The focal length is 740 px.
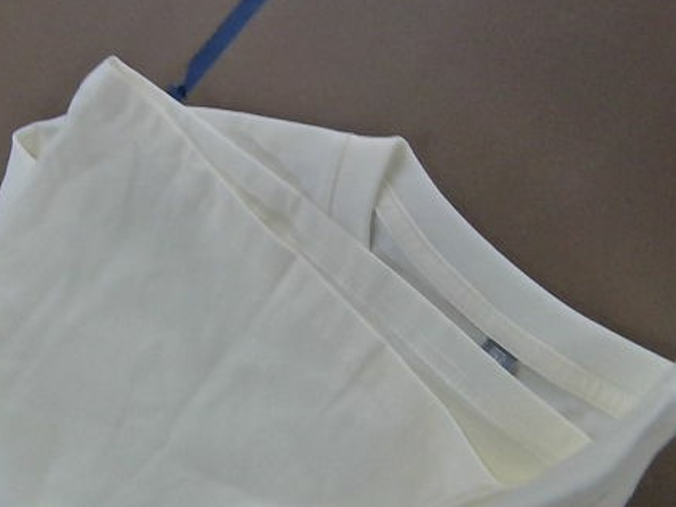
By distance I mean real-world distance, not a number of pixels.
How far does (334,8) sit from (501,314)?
0.494 ft

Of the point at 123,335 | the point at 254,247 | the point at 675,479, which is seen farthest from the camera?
the point at 123,335

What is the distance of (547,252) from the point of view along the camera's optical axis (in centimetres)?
29.5

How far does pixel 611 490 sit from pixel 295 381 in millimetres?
135

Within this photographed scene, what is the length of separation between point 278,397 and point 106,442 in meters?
0.09

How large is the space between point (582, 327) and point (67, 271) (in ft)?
0.77

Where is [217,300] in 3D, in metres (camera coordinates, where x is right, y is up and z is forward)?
(-0.053, -0.021, 0.328)

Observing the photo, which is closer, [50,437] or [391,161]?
[391,161]

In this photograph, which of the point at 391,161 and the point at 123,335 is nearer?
the point at 391,161

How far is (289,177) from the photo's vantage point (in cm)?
32.4

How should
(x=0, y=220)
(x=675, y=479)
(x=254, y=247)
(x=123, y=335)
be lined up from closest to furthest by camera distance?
1. (x=675, y=479)
2. (x=254, y=247)
3. (x=123, y=335)
4. (x=0, y=220)

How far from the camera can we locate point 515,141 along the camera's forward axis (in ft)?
0.98

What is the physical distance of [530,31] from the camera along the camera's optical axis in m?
0.30

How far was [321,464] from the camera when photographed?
0.31 meters

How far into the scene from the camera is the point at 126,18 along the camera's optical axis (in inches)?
13.97

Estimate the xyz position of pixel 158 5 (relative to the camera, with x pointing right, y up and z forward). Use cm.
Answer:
(-8.7, 12.0, 34.9)

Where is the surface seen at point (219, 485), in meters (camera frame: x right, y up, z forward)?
(-0.051, -0.100, 0.324)

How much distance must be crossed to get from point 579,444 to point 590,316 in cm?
4.8

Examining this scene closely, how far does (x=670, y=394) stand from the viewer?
258mm

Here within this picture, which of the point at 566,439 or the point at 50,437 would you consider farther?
the point at 50,437

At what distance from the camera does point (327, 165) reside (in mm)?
320

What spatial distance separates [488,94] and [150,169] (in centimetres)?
15.5

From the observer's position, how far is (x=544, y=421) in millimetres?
292
